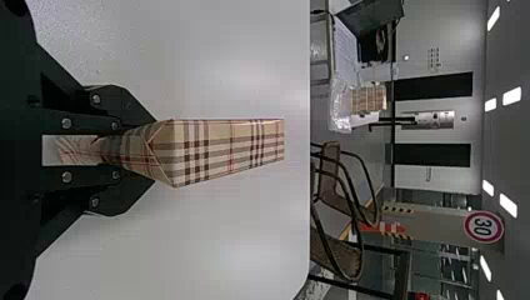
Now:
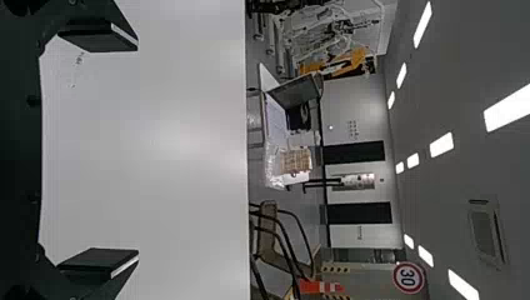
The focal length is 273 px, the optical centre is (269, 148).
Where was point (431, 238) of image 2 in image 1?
[518, 187]
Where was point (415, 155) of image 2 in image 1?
[516, 90]
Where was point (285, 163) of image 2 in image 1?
[354, 102]
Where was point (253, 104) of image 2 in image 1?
[318, 31]
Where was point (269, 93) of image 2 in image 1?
[338, 15]
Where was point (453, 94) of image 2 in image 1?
out of view
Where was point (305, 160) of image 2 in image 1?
[378, 99]
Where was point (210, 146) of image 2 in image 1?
[260, 89]
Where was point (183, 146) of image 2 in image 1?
[220, 91]
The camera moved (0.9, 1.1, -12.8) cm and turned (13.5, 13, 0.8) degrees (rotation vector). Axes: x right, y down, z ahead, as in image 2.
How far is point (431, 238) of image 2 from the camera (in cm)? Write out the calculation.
Same point in image 1: (518, 187)
Lens distortion: small
Corrected for the turn = (518, 187) rotated by (-13.5, -13, -0.8) degrees = (433, 242)
Shift in y = 242 − 238 = 4 px, too small to triangulate
Depth ≈ 604.6 cm
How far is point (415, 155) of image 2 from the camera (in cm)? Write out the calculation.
Same point in image 1: (516, 90)
Lens distortion: small
Corrected for the turn = (516, 90) rotated by (-13.5, -13, -0.8) degrees = (417, 157)
Shift in x = 417 − 415 = 2 px, too small to triangulate
Depth ≈ 686.6 cm
